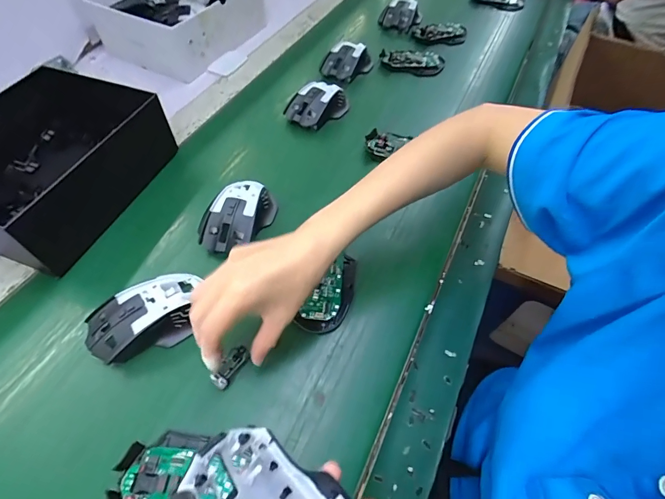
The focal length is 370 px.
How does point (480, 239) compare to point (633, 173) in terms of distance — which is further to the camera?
point (480, 239)

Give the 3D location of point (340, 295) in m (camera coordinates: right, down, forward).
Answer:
(0.008, 0.049, 0.396)

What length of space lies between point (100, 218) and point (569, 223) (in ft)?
1.779

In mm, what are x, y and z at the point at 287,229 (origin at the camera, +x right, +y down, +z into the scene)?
(-99, -44, 820)

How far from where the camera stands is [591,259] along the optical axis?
287 mm

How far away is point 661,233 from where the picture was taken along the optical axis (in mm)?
226

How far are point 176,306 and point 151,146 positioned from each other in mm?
259

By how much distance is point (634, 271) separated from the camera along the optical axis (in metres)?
0.241

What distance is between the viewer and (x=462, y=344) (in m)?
0.377

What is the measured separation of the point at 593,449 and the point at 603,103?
69.5 cm

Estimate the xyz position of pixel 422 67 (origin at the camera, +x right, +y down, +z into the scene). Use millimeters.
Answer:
(154, -313, 640)

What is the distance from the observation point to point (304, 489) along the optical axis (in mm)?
209

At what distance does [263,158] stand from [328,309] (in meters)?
0.420

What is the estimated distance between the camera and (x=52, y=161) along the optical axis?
1.631 feet

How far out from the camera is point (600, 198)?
0.873ft

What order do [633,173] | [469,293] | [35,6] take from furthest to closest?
1. [35,6]
2. [469,293]
3. [633,173]

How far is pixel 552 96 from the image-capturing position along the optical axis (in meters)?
0.789

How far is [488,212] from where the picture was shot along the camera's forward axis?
1.547 ft

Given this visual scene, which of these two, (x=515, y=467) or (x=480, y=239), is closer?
(x=515, y=467)

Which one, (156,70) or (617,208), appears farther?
(156,70)

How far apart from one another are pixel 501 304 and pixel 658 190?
65.6cm

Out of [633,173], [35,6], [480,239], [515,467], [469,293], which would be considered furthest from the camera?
[35,6]

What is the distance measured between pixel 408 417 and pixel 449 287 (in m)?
0.147
